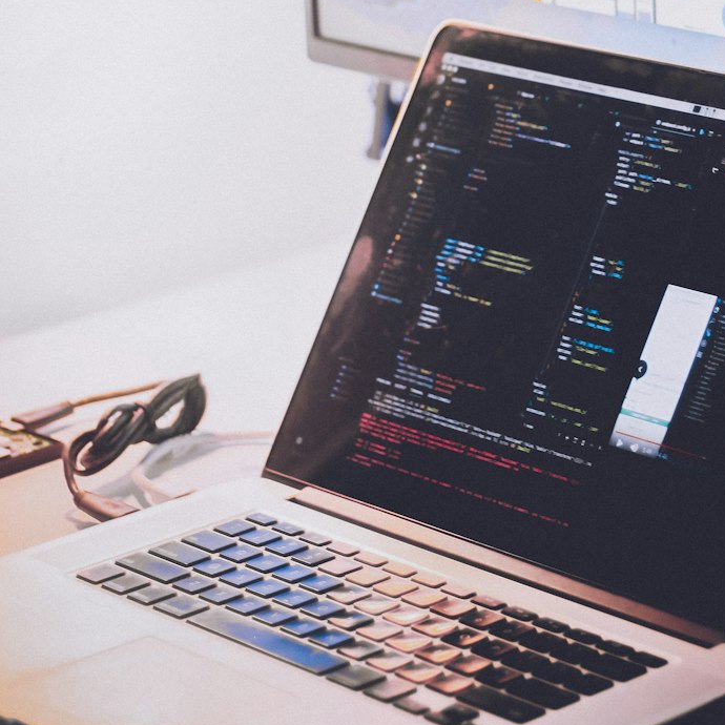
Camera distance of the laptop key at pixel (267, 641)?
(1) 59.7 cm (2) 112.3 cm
2
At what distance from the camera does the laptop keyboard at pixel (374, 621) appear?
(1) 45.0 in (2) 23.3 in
1
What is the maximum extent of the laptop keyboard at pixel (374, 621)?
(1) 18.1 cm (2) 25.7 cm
2
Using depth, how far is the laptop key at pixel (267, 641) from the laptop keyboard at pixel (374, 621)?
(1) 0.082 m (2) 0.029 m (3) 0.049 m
3
